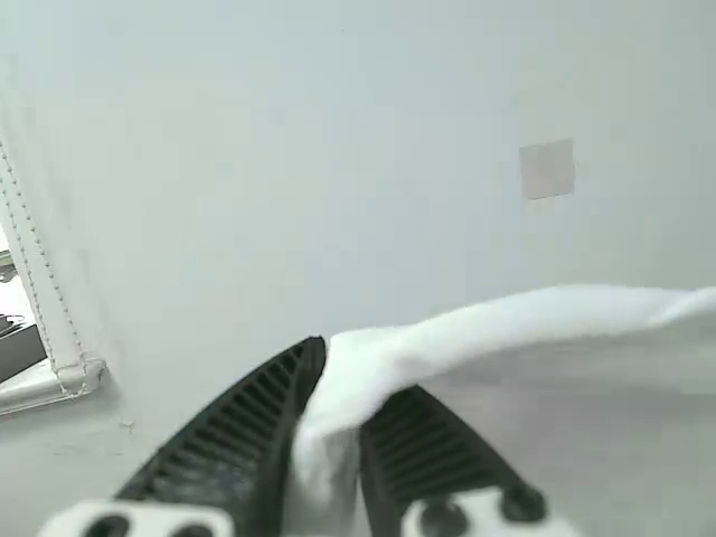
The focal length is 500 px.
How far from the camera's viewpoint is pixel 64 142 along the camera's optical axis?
565 millimetres

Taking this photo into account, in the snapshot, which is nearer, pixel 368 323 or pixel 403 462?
pixel 403 462

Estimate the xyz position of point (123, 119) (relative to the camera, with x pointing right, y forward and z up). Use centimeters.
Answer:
(-25.7, 55.9, 16.6)

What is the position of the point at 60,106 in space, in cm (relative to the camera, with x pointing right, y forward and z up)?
(-32.6, 55.8, 17.9)

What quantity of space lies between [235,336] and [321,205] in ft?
0.61

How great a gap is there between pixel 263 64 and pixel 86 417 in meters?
0.47

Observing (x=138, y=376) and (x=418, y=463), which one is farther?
(x=138, y=376)

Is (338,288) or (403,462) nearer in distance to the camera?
(403,462)

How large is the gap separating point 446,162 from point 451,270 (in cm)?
12.0

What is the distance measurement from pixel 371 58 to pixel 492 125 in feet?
0.49

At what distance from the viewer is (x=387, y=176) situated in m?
0.56

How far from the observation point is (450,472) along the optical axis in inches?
3.49

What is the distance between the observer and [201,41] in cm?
54.1

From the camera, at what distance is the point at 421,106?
546 millimetres

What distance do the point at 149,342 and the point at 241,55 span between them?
1.133 feet

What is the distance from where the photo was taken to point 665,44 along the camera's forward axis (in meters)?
0.53

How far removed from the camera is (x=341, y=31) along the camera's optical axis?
0.53 m

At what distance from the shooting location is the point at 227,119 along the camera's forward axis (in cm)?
55.4

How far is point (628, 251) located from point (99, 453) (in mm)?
675

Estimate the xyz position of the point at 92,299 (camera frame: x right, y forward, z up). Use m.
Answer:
(-0.311, 0.596, -0.035)

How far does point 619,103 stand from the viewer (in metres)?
0.54
